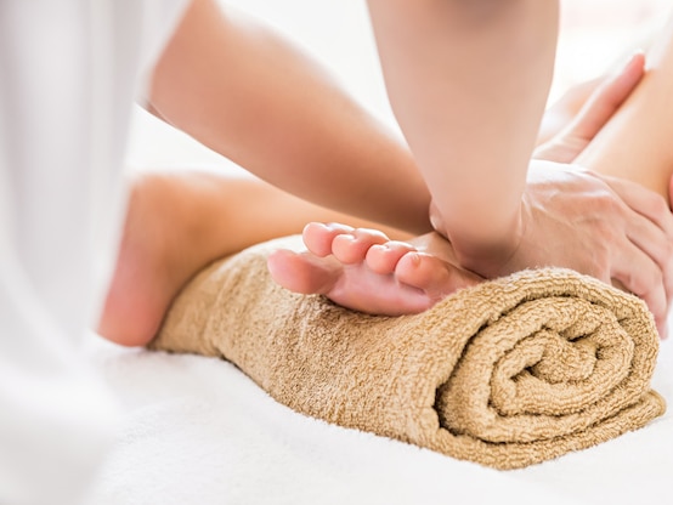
Question: Need depth of the beige towel near x=437, y=358 from the camera.
Answer: 28.7 inches.

